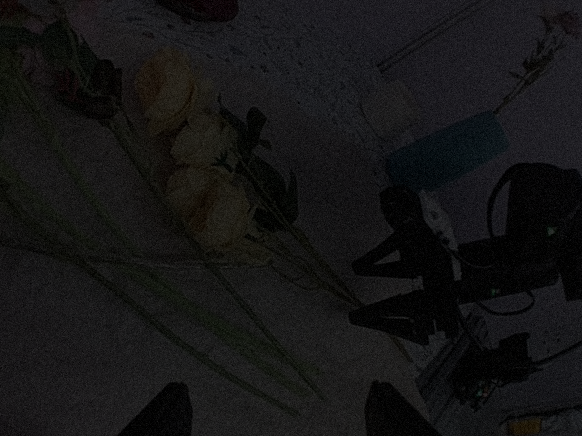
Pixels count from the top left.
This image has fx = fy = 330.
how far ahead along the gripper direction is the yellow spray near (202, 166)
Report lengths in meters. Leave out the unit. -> 0.169
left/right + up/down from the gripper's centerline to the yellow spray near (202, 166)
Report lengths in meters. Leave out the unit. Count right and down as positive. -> [-0.055, -0.028]
